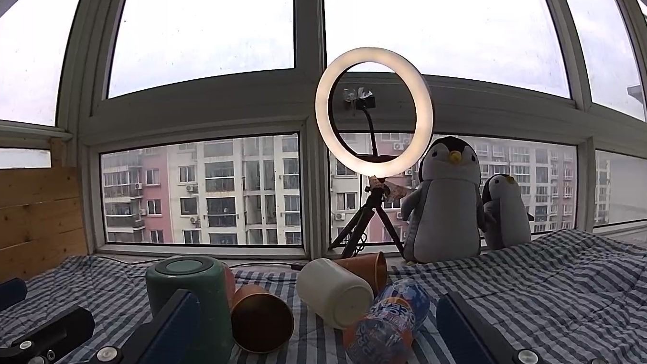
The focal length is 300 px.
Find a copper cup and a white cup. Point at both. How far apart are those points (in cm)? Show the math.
Copper cup: at (260, 318), depth ≈ 32.4 cm
White cup: at (337, 294), depth ≈ 33.9 cm
Gap across the image ≈ 9.4 cm
Depth gap = 33.9 − 32.4 = 1.5 cm
Total distance = √(gap across the image² + depth gap²) = √(9.4² + 1.5²) = 9.5 cm
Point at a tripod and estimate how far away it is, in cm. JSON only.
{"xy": [363, 219], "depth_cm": 59.5}
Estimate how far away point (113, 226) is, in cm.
76.8
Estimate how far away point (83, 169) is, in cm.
67.8
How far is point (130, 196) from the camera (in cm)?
75.4
